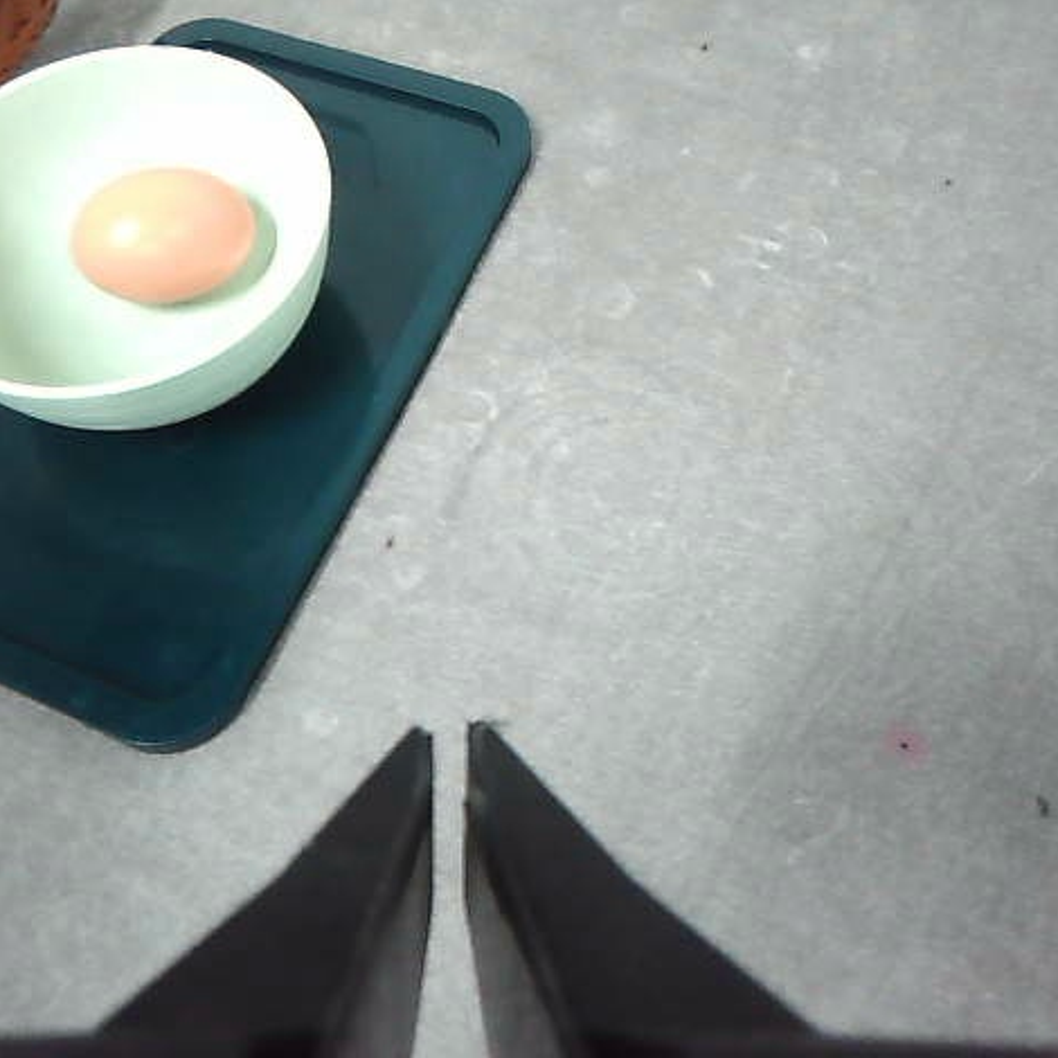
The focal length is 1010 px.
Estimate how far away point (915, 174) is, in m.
0.37
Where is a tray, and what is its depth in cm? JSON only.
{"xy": [363, 361], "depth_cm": 34.4}
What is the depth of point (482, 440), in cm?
33.2
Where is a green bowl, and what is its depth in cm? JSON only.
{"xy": [3, 350], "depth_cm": 31.8}
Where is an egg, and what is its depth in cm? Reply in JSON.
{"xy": [163, 235], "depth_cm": 32.7}
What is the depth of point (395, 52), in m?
0.41
